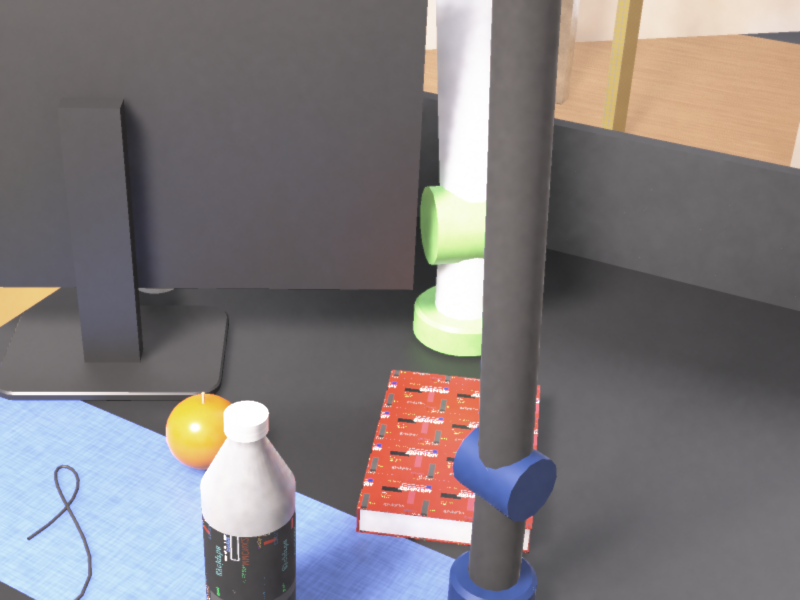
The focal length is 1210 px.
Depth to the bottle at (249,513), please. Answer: 82.4 centimetres.
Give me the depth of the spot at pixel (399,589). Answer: 96.4 centimetres.
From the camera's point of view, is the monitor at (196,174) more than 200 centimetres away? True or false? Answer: False.
